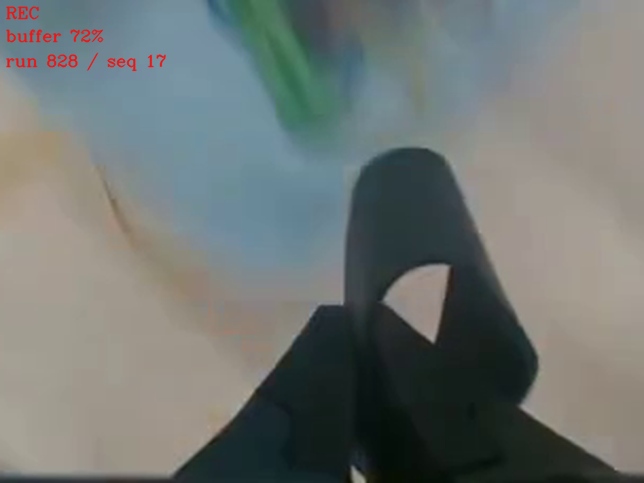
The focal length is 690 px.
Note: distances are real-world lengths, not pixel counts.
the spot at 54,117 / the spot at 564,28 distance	205 millimeters
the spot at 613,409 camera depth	281 millimeters
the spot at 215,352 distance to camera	273 millimeters
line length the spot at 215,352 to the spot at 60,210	84 millimeters
